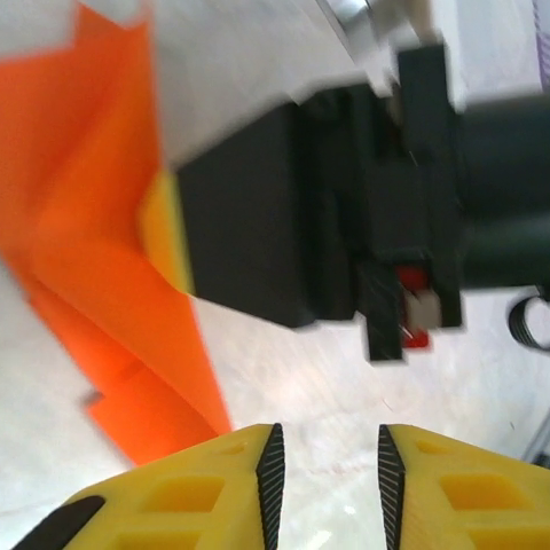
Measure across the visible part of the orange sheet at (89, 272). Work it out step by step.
Actual size ~ 12.6 cm
Endpoints: (46, 52), (125, 452)
Size in pixels = sqrt((125 - 46)**2 + (452 - 52)**2) = 408 px
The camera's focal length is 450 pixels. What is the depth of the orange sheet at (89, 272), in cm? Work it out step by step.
Depth = focal length * actual size / size in pixels = 450 * 12.6 / 408 = 13.9 cm
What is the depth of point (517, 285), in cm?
12.2
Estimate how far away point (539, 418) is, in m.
0.471
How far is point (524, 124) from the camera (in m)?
0.108
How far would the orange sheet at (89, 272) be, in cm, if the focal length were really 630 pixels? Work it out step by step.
Depth = focal length * actual size / size in pixels = 630 * 12.6 / 408 = 19.5 cm
